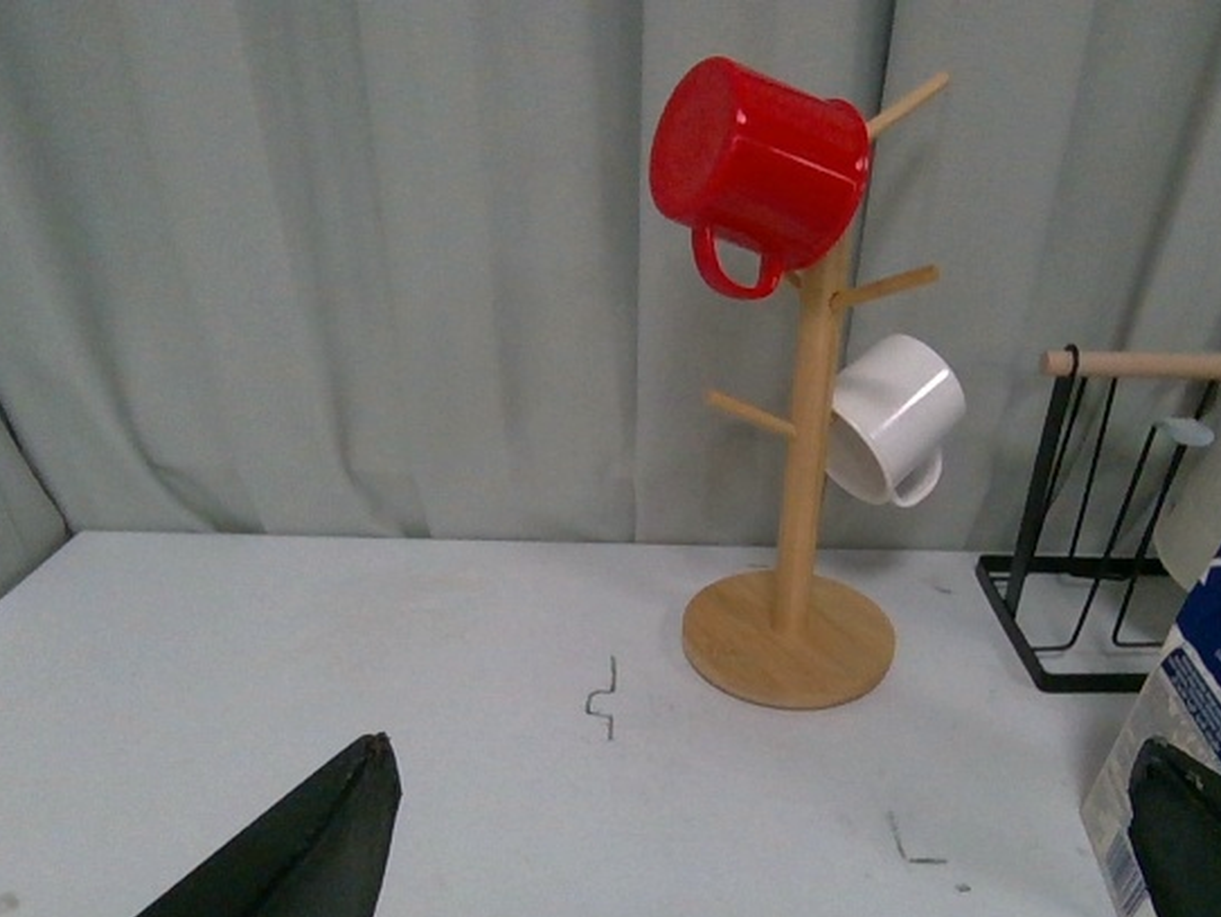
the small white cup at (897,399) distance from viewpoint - 0.465 m
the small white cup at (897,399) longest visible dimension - 0.089 m
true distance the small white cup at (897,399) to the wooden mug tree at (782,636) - 0.149 m
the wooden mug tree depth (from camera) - 0.522 m
